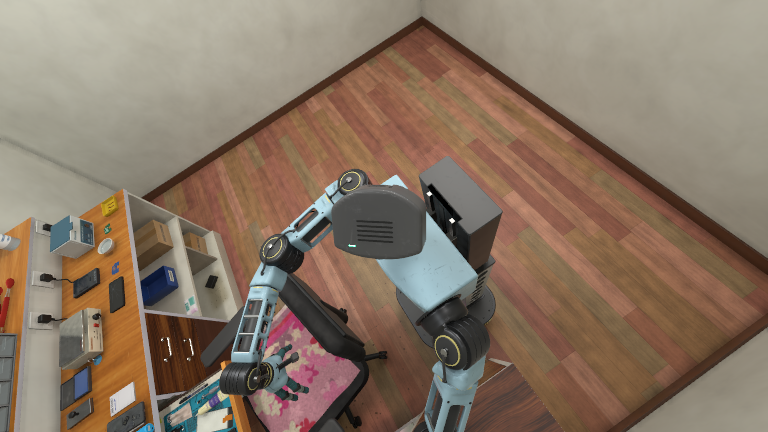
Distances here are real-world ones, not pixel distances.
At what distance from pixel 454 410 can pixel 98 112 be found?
2822 millimetres

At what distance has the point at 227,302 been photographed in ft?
6.560

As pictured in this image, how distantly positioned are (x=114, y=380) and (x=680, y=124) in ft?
9.164

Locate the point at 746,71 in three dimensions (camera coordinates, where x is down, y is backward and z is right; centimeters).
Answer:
(-54.6, -109.8, 137.0)

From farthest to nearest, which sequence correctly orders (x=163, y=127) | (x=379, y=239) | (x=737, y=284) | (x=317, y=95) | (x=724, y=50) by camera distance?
(x=317, y=95) > (x=163, y=127) > (x=737, y=284) > (x=724, y=50) > (x=379, y=239)

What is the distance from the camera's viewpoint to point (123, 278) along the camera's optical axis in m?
1.424

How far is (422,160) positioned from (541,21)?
1.085m

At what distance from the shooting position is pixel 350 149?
95.08 inches

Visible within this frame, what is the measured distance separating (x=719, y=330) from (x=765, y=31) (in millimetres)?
1291

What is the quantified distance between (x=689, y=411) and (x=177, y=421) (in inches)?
79.70

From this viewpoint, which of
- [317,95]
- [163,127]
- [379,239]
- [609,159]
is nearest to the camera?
[379,239]

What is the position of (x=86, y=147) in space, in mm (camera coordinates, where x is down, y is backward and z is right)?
(-508, -2157, -2207)

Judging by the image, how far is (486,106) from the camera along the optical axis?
2.270 metres

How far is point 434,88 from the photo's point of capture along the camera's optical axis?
247.4cm

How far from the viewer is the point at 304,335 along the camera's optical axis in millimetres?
1366

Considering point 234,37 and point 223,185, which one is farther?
point 223,185

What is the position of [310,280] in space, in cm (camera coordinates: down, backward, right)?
(44.7, -201.4, -50.9)

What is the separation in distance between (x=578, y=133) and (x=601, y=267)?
909mm

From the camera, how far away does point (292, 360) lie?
0.746 metres

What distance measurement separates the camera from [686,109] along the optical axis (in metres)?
1.341

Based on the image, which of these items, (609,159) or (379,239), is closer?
(379,239)

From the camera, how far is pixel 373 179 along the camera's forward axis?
88.08 inches

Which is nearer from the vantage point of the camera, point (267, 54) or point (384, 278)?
point (384, 278)
